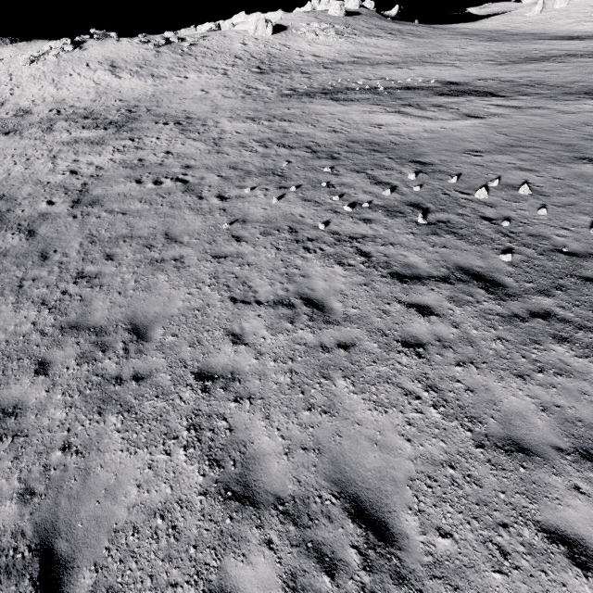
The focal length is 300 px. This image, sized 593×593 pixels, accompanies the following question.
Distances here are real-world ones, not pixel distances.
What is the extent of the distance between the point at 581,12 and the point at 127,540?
9991 centimetres

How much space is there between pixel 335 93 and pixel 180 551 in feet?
103

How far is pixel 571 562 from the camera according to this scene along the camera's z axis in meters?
3.42

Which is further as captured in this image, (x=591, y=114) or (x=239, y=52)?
(x=239, y=52)

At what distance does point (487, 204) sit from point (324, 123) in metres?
12.9

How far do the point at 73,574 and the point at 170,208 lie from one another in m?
10.7

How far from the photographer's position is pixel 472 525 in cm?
374

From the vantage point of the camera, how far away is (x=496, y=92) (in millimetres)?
21906

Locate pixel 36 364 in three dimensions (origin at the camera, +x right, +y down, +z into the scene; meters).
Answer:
(-5.55, 1.45, 6.33)

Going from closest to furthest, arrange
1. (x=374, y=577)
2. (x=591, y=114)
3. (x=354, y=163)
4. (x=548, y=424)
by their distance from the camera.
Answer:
(x=374, y=577)
(x=548, y=424)
(x=354, y=163)
(x=591, y=114)

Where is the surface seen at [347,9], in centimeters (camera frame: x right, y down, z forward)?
(1180, -6583, 6806)

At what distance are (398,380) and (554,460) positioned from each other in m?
2.29

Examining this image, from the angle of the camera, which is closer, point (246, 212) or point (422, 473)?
point (422, 473)

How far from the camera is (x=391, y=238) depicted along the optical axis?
874cm

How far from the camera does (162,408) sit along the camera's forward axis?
5324 millimetres

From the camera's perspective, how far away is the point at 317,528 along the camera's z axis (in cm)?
386

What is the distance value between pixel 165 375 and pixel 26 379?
9.68 feet

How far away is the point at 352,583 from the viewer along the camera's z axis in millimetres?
3459

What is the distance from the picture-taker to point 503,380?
5.16m

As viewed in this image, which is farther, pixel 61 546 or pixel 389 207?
pixel 389 207

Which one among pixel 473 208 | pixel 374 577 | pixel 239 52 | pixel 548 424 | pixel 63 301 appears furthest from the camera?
pixel 239 52

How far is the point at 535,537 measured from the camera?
361 cm

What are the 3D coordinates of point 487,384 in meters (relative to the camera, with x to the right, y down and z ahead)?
(3.31, 1.51, 5.13)
